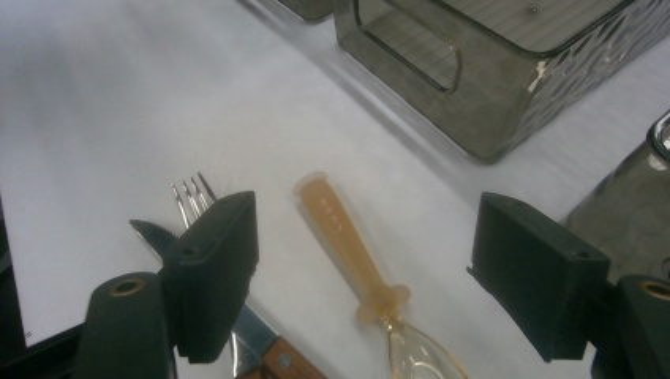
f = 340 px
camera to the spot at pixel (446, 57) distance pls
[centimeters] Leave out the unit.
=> 23.9
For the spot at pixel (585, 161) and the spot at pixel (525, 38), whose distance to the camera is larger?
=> spot at pixel (525, 38)
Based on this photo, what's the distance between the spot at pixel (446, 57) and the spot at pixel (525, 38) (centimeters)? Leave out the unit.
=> 5.8
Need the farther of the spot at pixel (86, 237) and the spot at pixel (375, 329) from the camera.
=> spot at pixel (86, 237)
